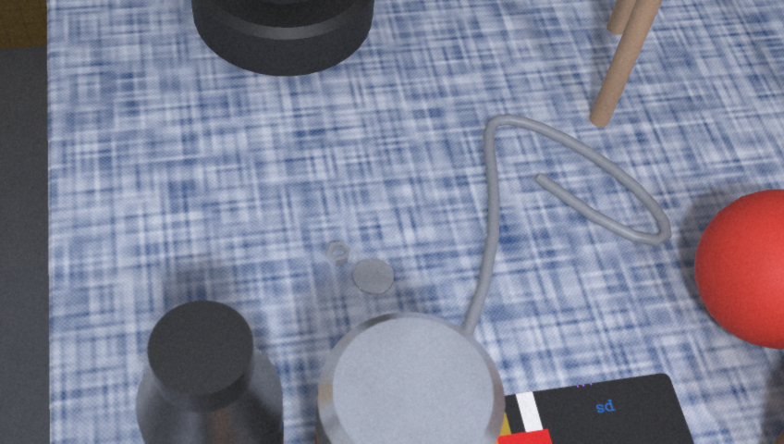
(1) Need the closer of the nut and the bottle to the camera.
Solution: the bottle
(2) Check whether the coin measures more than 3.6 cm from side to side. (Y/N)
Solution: N
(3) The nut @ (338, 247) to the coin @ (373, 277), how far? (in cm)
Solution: 2.2 cm
